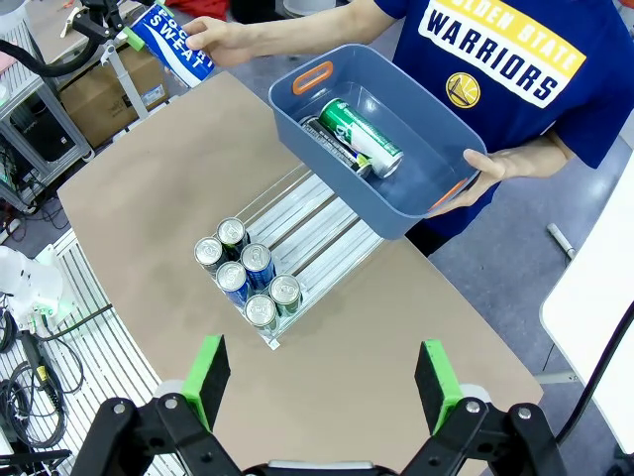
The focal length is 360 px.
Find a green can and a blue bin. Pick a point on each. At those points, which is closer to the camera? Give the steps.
Green can: pixel (351, 128), depth ~ 48.9 cm
Blue bin: pixel (353, 73), depth ~ 55.3 cm
Comparison: 48.9 < 55.3
Closer to the camera: green can
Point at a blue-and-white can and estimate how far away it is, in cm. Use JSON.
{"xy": [163, 37], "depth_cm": 39.2}
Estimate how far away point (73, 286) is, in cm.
83.2
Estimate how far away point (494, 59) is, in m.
0.44
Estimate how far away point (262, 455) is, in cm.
60.9
